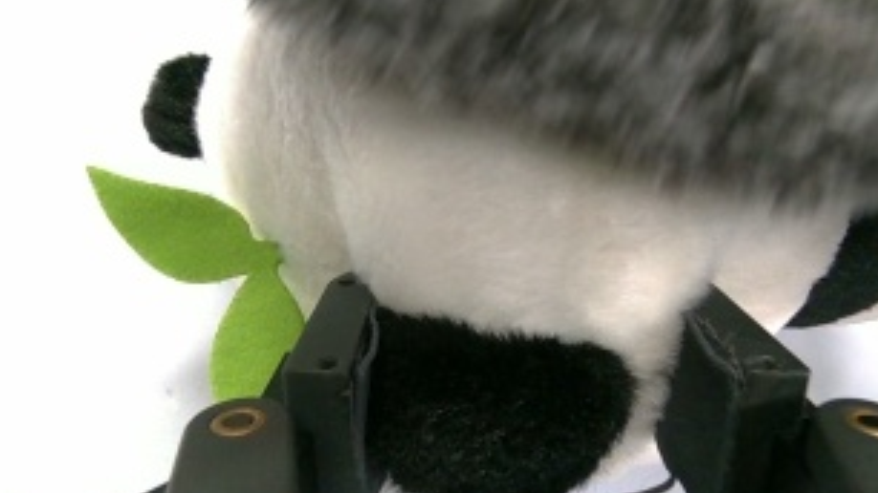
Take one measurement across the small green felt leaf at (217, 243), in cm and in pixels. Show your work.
Actual span ~ 3.2 cm
Edge pixels: (110, 217), (277, 258)
Span in pixels = sqrt((277 - 110)**2 + (258 - 217)**2) = 172 px
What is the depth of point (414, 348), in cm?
9.9
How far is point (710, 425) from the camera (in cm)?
7.9
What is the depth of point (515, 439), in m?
0.110
